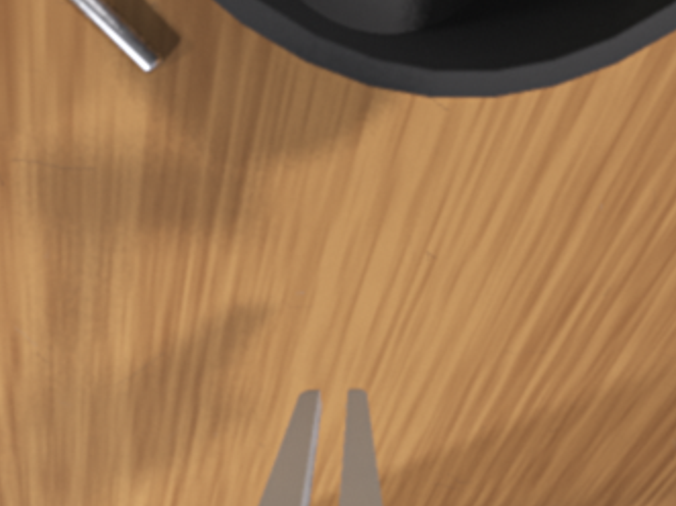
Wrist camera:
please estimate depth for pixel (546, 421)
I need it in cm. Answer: 22.4 centimetres
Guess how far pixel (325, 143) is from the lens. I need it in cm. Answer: 16.0 centimetres
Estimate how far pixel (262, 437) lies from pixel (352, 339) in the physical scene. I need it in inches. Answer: 2.8 inches
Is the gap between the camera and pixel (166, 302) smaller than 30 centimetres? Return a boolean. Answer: true
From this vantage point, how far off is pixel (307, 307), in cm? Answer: 19.1 centimetres
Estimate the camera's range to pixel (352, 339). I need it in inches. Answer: 7.8 inches
